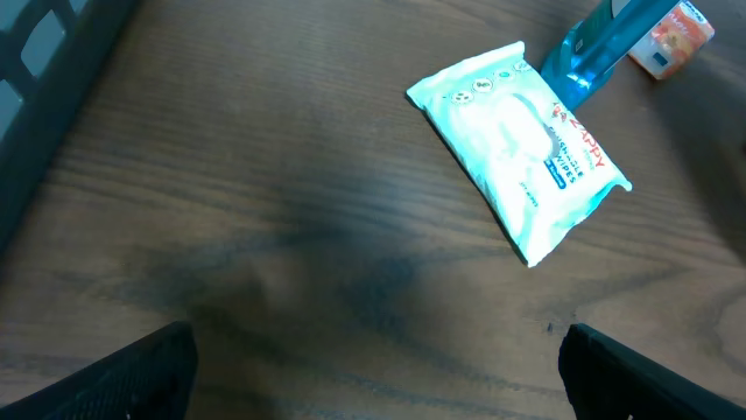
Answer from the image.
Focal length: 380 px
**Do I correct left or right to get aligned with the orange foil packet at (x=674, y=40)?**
Right for the orange foil packet at (x=674, y=40).

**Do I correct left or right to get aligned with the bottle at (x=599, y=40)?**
Right for the bottle at (x=599, y=40).

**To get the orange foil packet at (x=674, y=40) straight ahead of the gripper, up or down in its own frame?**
You'd move up.

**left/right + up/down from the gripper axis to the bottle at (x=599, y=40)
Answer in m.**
Go 0.136 metres to the right and 0.065 metres up.

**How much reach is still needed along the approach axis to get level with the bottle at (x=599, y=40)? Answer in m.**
Estimated 0.180 metres.

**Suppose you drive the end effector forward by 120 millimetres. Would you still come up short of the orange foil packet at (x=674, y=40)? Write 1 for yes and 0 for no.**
1

